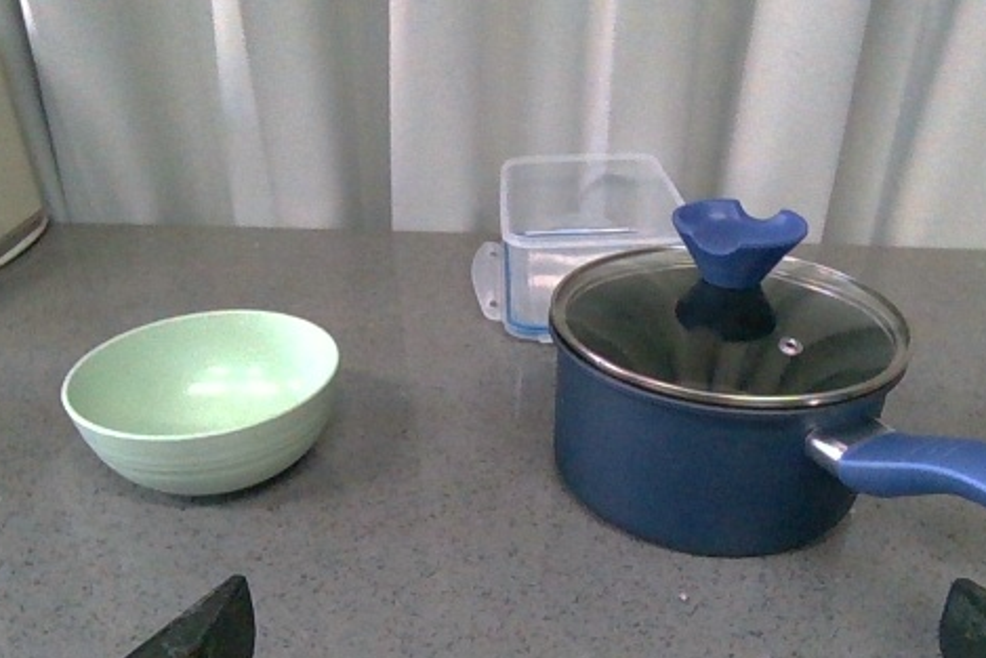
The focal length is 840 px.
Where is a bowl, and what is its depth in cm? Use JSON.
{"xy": [204, 402], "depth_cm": 48.5}
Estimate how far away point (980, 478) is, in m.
0.291
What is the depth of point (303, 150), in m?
0.744
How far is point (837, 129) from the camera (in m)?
0.704
